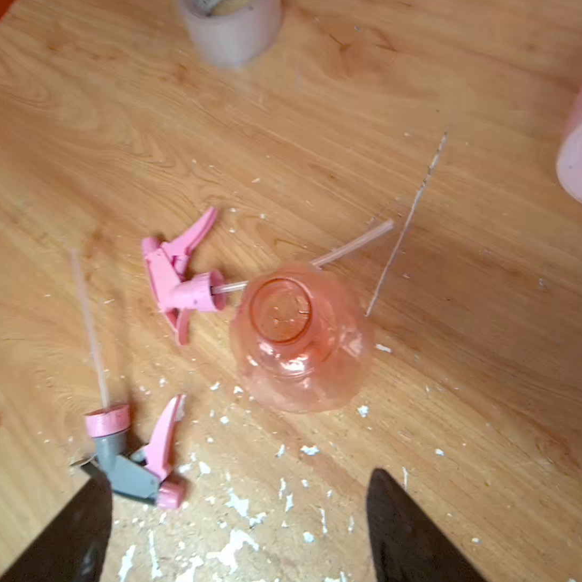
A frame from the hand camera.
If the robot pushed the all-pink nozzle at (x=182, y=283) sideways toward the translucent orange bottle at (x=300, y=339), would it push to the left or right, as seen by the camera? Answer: right
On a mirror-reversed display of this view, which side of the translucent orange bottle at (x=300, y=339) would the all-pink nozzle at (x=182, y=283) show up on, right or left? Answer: right
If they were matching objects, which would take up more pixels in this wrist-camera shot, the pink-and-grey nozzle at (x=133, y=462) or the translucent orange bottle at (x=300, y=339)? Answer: the translucent orange bottle
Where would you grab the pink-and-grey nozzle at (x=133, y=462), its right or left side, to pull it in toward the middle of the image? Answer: right
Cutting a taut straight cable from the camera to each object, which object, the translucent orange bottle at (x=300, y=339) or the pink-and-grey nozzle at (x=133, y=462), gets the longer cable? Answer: the pink-and-grey nozzle
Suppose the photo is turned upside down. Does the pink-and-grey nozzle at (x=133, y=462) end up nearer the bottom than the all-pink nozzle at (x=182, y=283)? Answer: no
